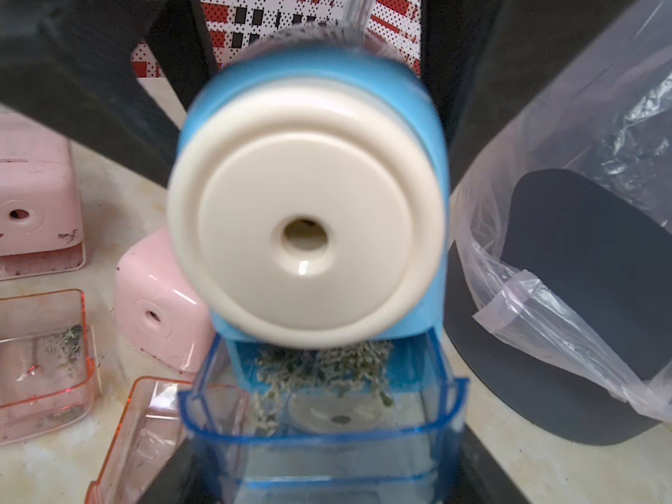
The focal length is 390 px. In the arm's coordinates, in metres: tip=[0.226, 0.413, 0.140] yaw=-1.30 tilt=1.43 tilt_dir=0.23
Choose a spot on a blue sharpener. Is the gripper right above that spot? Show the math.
Blue sharpener: pixel (309, 213)
Spot straight below the gripper: (327, 457)
Offset right in the picture ≈ -0.020 m
Offset up in the picture ≈ 0.004 m
Picture right, in the arm's axes = (cos(yaw), sin(yaw)) = (cos(-1.30), sin(-1.30)) = (0.267, -0.964)
Picture up, in the arm's axes = (-sin(yaw), cos(yaw)) = (0.964, 0.267)
Move = offset right × picture right + offset up × picture up = -0.020 × (0.267, -0.964) + 0.004 × (0.964, 0.267) = (-0.001, 0.020) m
New position = tip + move = (0.226, 0.413) + (-0.001, 0.020) = (0.225, 0.433) m
Distance to move = √((-0.001)² + 0.020²) = 0.02002 m
Lined up (within 0.02 m)? 0.02002 ≥ 0.02, so no
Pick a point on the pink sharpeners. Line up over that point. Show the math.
Pink sharpeners: pixel (15, 194)
Spot straight below the gripper: (327, 457)
Offset right in the picture ≈ -0.154 m
Offset up in the picture ≈ 0.126 m
Picture right, in the arm's axes = (cos(yaw), sin(yaw)) = (cos(-1.30), sin(-1.30)) = (0.267, -0.964)
Picture up, in the arm's axes = (-sin(yaw), cos(yaw)) = (0.964, 0.267)
Move = offset right × picture right + offset up × picture up = -0.154 × (0.267, -0.964) + 0.126 × (0.964, 0.267) = (0.080, 0.182) m
New position = tip + move = (0.226, 0.413) + (0.080, 0.182) = (0.306, 0.595) m
Distance to move = √(0.080² + 0.182²) = 0.199 m
Lined up to begin with (within 0.02 m)? 0.199 ≥ 0.02, so no
